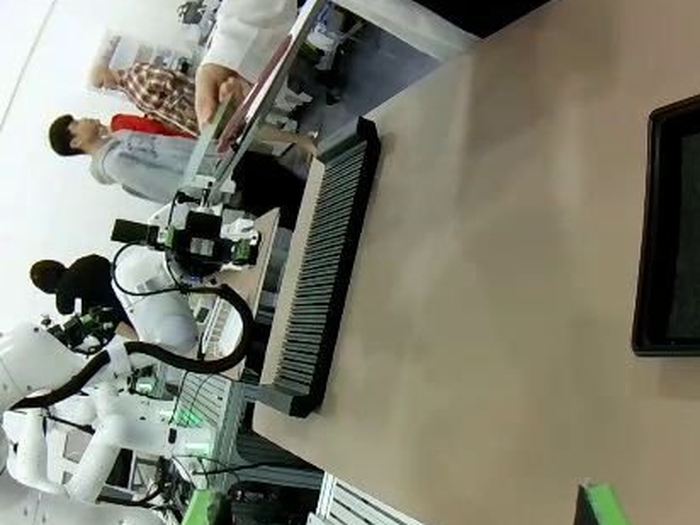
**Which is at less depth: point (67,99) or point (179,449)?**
Point (179,449) is closer.

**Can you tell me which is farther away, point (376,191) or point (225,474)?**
It would be point (225,474).

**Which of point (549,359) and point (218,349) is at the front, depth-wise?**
The nearer one is point (549,359).

